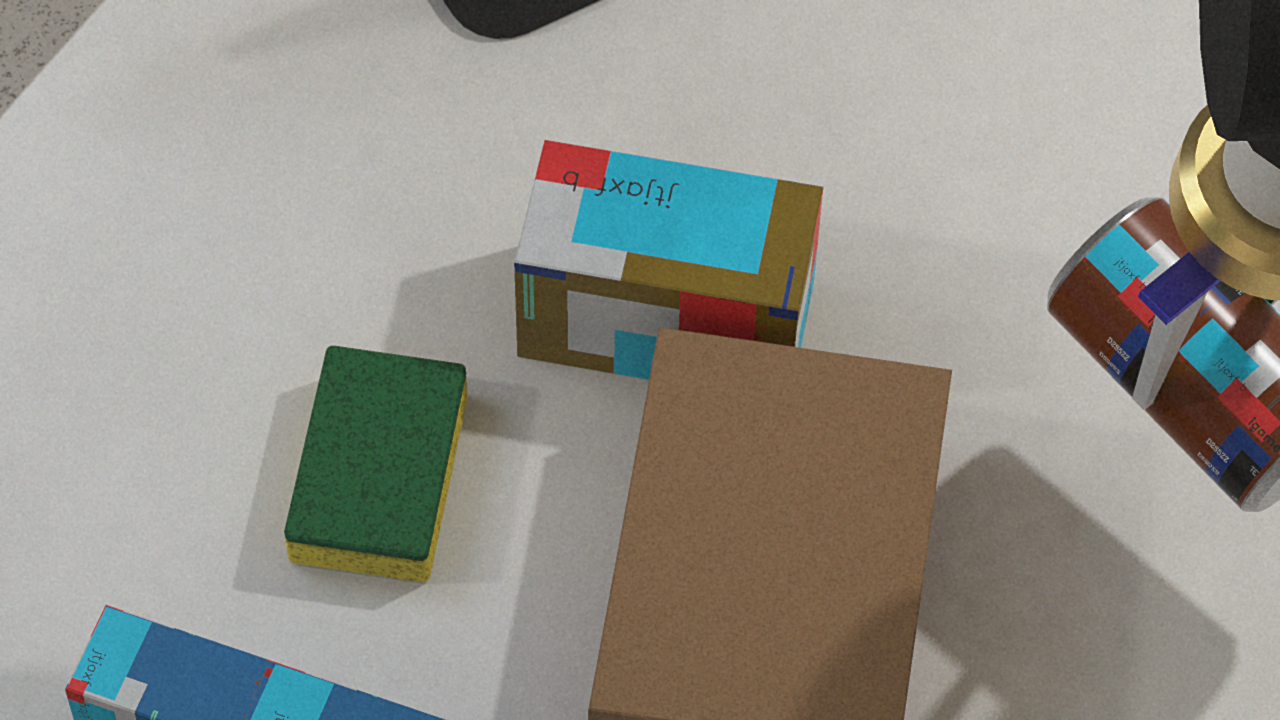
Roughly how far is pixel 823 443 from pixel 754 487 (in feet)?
0.12

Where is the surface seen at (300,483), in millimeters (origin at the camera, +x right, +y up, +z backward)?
(-144, -52, -1584)

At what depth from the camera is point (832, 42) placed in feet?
5.68

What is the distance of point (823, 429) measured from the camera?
155.2 centimetres

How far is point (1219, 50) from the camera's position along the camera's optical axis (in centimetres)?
125.8

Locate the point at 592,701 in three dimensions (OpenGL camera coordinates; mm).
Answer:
(-19, -136, -1489)

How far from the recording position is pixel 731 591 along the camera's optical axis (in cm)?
151.4

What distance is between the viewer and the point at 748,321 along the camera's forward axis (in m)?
1.58

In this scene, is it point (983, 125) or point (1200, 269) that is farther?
point (983, 125)

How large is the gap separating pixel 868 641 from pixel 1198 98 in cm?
35.7

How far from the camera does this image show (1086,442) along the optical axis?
5.343 ft

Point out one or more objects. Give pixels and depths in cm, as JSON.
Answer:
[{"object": "box", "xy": [658, 257], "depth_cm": 157.8}]

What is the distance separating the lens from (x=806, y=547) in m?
1.52

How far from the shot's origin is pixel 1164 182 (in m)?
1.70

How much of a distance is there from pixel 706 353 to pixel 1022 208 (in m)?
0.20

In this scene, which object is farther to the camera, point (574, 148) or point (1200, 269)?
point (574, 148)

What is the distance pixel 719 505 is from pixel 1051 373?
0.19m

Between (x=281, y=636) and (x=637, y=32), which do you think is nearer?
(x=281, y=636)
